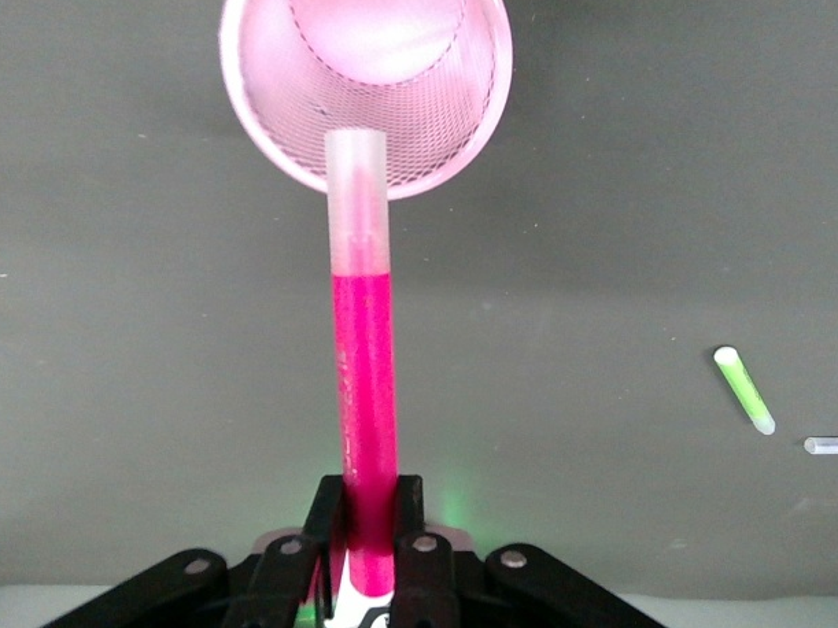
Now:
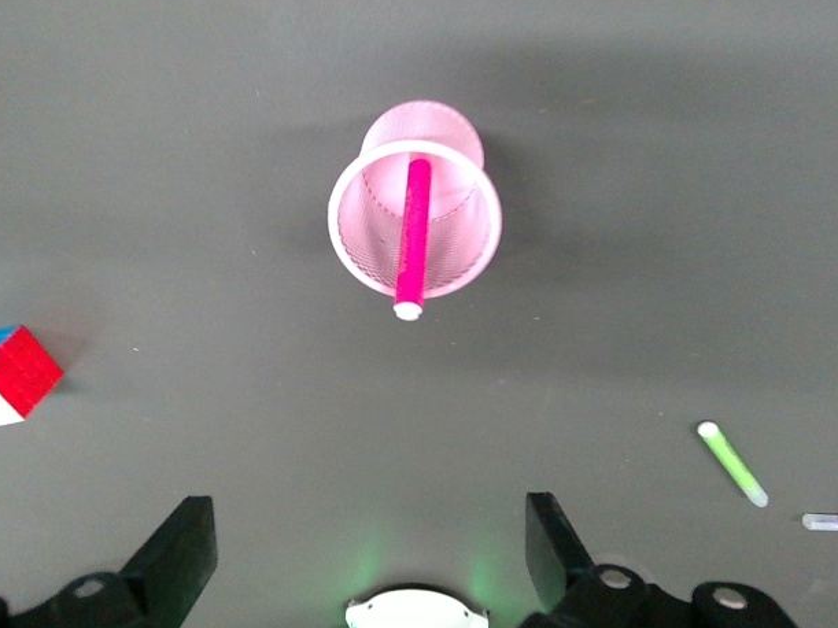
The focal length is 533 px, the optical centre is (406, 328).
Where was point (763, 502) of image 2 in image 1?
[770, 430]
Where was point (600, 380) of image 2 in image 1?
[607, 301]
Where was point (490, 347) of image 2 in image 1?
[473, 263]
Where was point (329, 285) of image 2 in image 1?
[257, 184]
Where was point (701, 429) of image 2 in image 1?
[718, 355]
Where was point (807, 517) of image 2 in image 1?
[810, 441]
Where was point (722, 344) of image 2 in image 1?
[763, 256]
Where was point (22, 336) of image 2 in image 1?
out of view
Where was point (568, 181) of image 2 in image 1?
[596, 22]
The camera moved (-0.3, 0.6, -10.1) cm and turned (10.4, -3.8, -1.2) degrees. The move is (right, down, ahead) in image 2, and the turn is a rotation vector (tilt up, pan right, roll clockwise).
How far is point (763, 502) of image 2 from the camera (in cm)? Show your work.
Same point in image 1: (770, 430)
Lens distortion: small
Corrected for the turn = (770, 430) rotated by (-10.4, 3.8, 1.2) degrees = (844, 552)
Parallax in x = 844 - 763 = 81 px
Pixels from centre = 844 - 406 = 438 px
Depth = (focal length · move right - pixels from centre · move ahead) / parallax = (533 · (-0.3) - 438 · (-10.1)) / 81 = (-159.9 - (-4423.8)) / 81 = 4263.9 / 81 = 52.6 cm
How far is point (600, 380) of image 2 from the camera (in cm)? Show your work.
Same point in image 1: (607, 301)
Lens distortion: small
Corrected for the turn = (607, 301) rotated by (-10.4, 3.8, 1.2) degrees = (650, 404)
Parallax in x = 650 - 600 = 50 px
Pixels from centre = 650 - 406 = 244 px
Depth = (focal length · move right - pixels from centre · move ahead) / parallax = (533 · (-0.3) - 244 · (-10.1)) / 50 = (-159.9 - (-2464.4)) / 50 = 2304.5 / 50 = 46.1 cm
